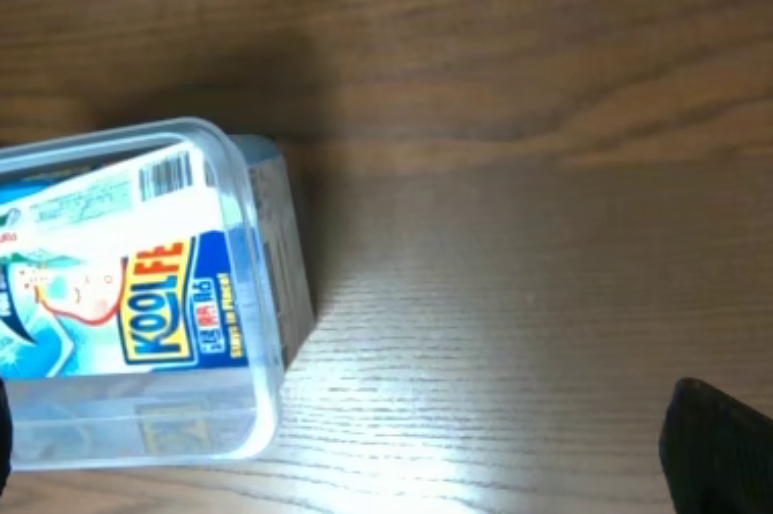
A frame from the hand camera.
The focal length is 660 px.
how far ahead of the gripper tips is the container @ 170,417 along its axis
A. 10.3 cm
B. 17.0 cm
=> B. 17.0 cm
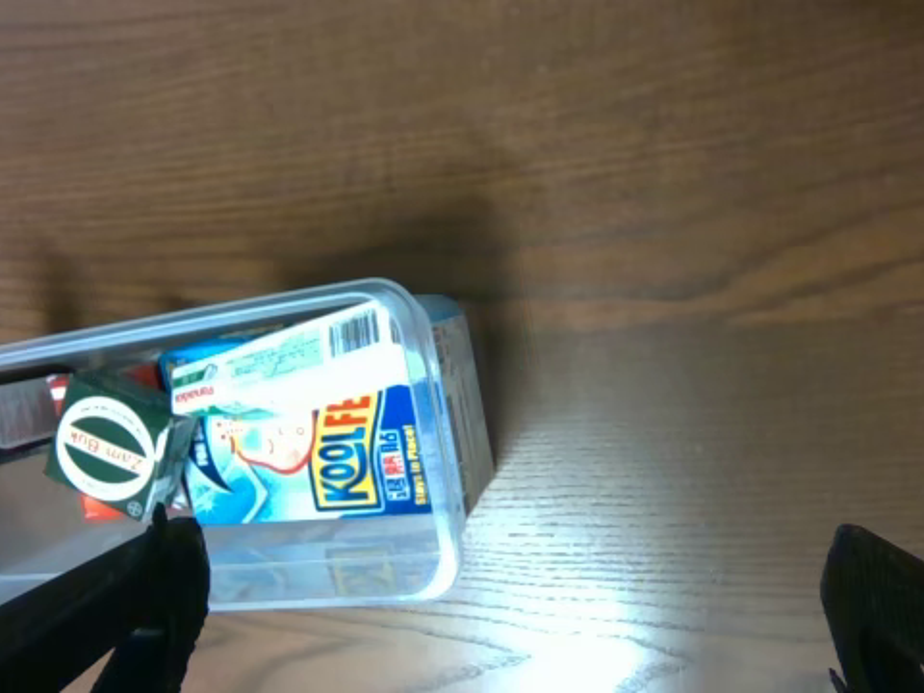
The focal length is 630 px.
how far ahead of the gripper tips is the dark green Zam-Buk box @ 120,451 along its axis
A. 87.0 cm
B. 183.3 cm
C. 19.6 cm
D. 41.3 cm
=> C. 19.6 cm
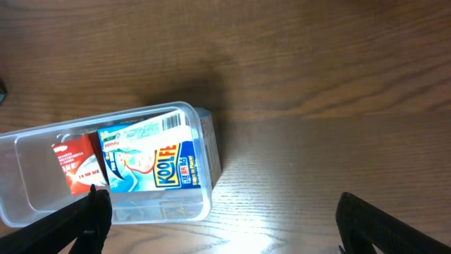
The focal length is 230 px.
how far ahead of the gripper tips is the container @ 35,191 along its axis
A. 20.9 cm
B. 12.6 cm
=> A. 20.9 cm
